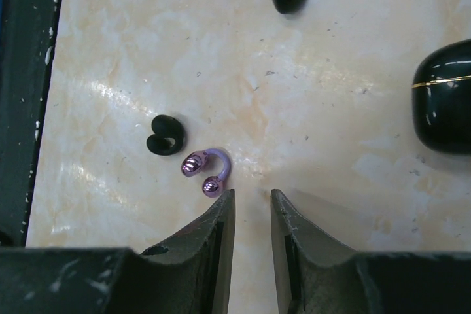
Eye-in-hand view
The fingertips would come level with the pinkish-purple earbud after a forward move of 24 mm.
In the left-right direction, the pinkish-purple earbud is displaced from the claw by 33 mm left.
